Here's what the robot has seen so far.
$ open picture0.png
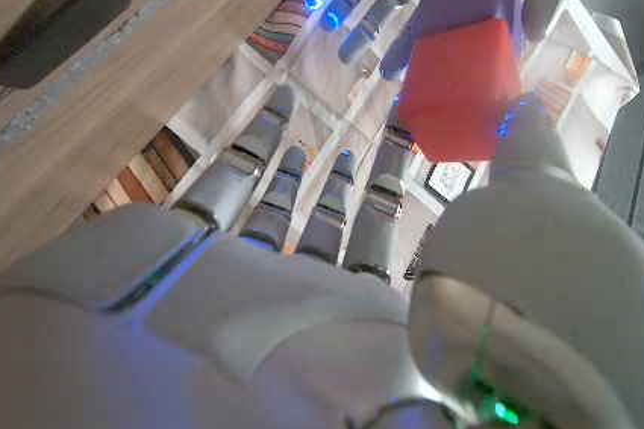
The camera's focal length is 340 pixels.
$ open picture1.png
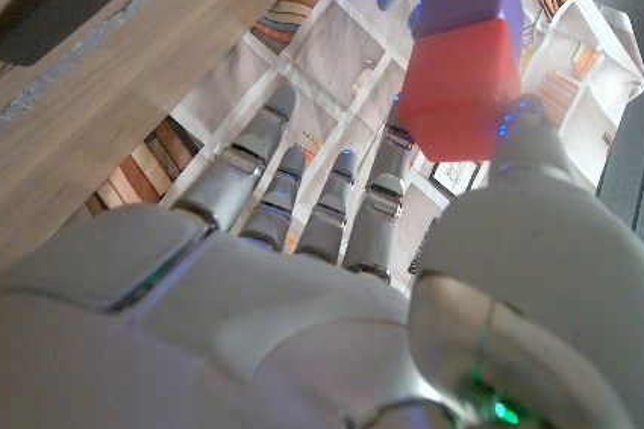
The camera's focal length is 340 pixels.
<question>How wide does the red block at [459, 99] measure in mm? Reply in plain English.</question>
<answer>Looks like 44mm.</answer>
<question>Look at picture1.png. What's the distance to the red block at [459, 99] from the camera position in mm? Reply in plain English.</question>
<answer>It's about 124mm away.</answer>
